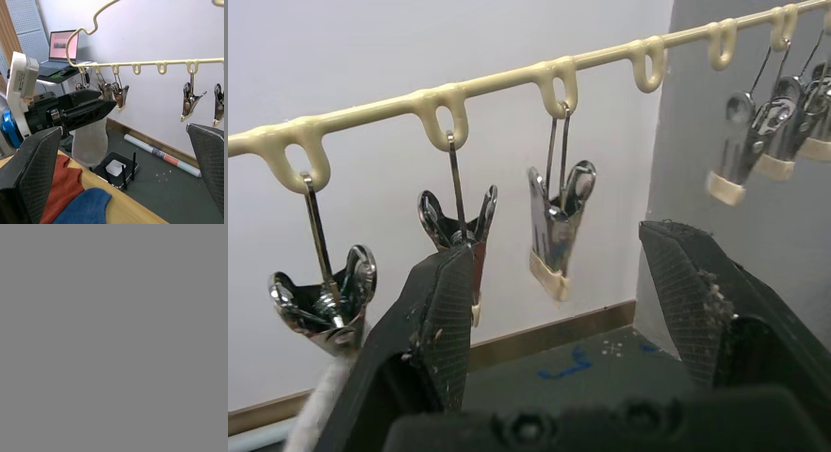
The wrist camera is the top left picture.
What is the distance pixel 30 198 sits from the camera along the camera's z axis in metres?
0.064

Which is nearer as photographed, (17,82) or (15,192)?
(15,192)

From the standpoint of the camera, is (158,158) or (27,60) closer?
(27,60)

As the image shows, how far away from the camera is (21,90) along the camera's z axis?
7.37 inches

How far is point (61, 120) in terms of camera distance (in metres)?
0.210

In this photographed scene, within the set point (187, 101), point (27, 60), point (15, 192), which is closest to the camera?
point (15, 192)

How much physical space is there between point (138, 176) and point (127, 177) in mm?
91

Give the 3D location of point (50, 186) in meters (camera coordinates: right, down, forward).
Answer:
(-0.028, 0.034, 0.083)

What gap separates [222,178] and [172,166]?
45.71 inches

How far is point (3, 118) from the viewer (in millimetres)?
215

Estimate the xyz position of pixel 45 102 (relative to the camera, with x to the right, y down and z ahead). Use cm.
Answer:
(-7.9, -1.1, 21.3)

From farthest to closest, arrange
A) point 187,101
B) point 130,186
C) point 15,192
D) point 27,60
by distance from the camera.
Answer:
point 130,186
point 187,101
point 27,60
point 15,192

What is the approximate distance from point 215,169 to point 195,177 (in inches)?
44.40

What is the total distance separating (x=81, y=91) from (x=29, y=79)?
0.280ft

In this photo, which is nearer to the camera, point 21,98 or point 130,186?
point 21,98

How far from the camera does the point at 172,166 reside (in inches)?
44.82

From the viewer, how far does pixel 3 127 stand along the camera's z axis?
204mm

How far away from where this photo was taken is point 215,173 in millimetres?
79

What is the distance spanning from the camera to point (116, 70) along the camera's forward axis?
251 mm

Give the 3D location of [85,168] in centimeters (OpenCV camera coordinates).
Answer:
(-6.0, 13.1, 42.0)

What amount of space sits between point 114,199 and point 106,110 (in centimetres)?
20.7

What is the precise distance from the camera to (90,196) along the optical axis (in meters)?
0.355

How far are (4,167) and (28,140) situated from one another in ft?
0.053
